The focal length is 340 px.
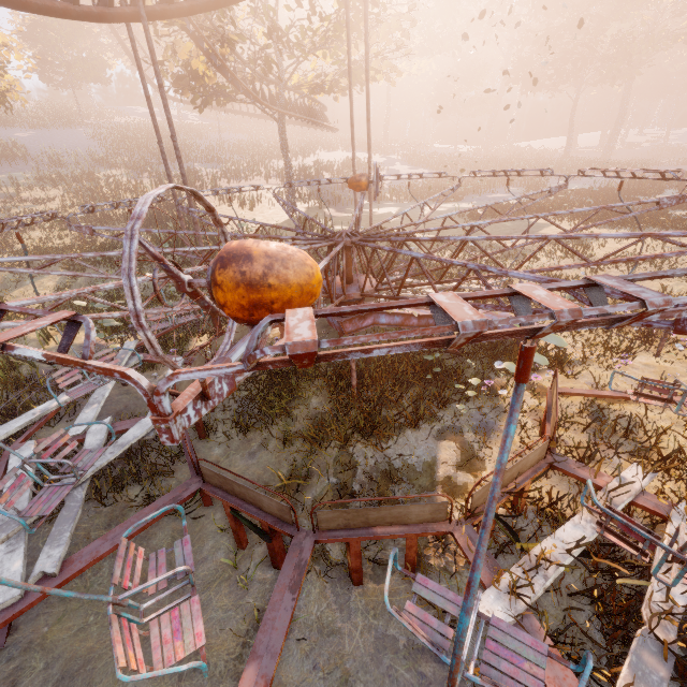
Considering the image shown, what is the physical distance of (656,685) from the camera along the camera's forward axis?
2672 mm

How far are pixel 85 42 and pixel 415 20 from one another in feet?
188

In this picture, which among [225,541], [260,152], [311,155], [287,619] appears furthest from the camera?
[311,155]

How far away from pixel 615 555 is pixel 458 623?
4.45m

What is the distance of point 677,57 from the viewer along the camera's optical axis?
61.6 m

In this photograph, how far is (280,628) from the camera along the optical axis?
126 inches

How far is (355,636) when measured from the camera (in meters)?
3.81

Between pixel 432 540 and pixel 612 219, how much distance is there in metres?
5.29

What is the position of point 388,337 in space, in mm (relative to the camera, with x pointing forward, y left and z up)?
(992, -129, 17)

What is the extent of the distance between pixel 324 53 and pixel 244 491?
88.0 ft

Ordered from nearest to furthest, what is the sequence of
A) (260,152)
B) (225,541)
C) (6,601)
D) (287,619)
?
(287,619)
(6,601)
(225,541)
(260,152)

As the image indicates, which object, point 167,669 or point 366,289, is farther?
point 366,289

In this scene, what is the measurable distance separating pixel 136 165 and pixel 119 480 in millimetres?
36751

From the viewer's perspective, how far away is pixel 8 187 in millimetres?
27328

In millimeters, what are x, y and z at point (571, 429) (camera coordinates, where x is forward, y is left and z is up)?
(6117, -4062, -1539)

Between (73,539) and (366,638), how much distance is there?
464cm

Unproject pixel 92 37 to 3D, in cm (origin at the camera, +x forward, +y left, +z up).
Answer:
(5172, 3774, 4614)

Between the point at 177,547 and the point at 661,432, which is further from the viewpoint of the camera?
the point at 661,432

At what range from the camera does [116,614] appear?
2648 millimetres

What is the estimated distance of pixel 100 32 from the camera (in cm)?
4875

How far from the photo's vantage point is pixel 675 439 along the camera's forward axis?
18.5 ft

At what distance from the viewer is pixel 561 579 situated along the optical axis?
386cm

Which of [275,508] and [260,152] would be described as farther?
[260,152]
